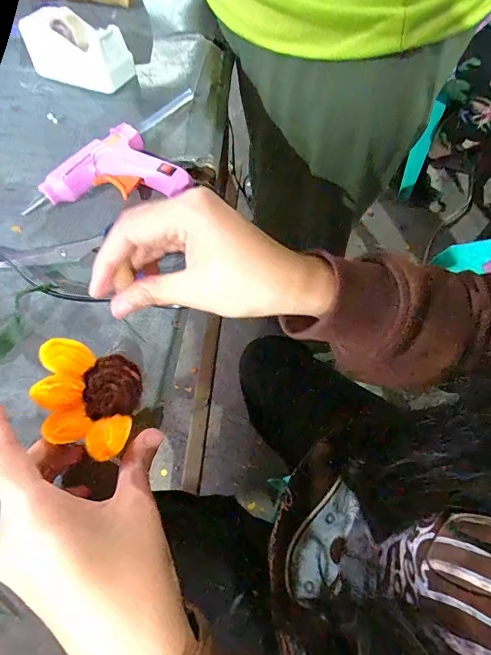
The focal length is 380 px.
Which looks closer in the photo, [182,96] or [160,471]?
[182,96]

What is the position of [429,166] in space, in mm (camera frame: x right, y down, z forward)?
(632, -551, 1310)

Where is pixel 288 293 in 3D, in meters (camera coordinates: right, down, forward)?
(0.026, -0.020, 0.229)

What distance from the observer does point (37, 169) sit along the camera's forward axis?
1.186ft

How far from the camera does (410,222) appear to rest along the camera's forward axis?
130.2 centimetres

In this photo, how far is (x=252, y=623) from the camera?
1.309ft

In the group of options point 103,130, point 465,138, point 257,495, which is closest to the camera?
point 103,130

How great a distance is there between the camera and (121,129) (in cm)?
34.6

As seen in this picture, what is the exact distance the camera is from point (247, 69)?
1.389ft

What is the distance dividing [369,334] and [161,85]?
330 mm

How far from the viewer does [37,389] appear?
22.8 centimetres

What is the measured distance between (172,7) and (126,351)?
1.403ft

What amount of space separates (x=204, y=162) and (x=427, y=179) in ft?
4.151

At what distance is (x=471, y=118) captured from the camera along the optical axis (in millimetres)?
981

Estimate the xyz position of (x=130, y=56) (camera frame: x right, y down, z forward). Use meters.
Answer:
(-0.115, -0.270, 0.381)

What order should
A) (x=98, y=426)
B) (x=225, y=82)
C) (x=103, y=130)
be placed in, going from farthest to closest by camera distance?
1. (x=225, y=82)
2. (x=103, y=130)
3. (x=98, y=426)

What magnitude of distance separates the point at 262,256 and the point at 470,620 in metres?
0.210

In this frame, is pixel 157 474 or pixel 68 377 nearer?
pixel 68 377

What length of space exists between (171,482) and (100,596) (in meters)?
0.846

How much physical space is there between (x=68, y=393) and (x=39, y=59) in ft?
1.180

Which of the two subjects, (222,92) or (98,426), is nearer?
(98,426)

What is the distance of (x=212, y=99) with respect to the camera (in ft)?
1.266

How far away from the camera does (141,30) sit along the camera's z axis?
1.435 feet
